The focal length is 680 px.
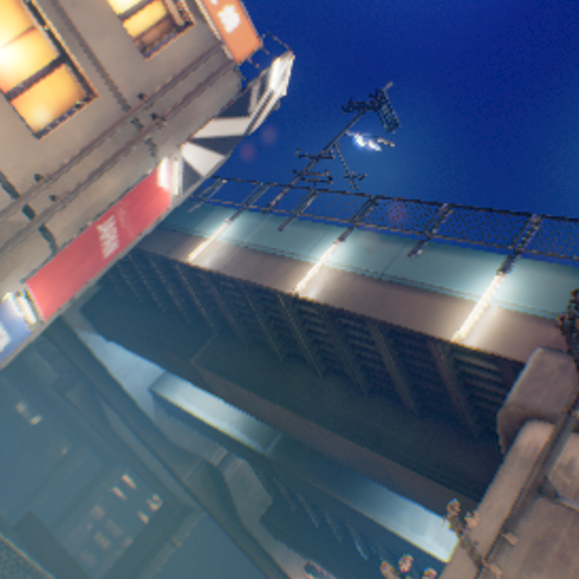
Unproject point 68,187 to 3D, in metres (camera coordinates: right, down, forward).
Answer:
(-4.61, -2.21, 14.21)

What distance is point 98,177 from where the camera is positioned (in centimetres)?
1418

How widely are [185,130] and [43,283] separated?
467cm

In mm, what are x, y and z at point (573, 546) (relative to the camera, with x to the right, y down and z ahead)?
(3824, 3340, 9672)

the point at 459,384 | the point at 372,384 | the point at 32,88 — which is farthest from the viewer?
the point at 372,384

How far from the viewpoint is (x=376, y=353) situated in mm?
17816

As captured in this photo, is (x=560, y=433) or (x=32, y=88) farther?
(x=32, y=88)

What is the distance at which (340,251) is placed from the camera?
59.5 ft

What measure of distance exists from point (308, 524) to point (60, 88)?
96.1 feet

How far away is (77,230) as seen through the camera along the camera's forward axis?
14899mm

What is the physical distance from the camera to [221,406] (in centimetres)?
2998

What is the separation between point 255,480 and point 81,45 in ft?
96.9

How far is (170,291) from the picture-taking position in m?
24.6

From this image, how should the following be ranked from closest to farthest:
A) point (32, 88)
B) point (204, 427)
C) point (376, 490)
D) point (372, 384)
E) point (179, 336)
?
point (32, 88), point (372, 384), point (376, 490), point (179, 336), point (204, 427)

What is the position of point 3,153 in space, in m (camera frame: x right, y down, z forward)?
(-5.59, -2.72, 13.21)

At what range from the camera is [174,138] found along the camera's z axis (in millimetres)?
15699

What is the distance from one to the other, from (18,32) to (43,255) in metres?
4.61

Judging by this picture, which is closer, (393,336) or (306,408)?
(393,336)

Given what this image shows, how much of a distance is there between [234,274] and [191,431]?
17537 mm

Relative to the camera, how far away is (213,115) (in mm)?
16582

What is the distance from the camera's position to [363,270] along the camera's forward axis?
17.1 m

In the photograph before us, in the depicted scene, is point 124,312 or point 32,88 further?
point 124,312

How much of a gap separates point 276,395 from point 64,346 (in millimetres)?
14602
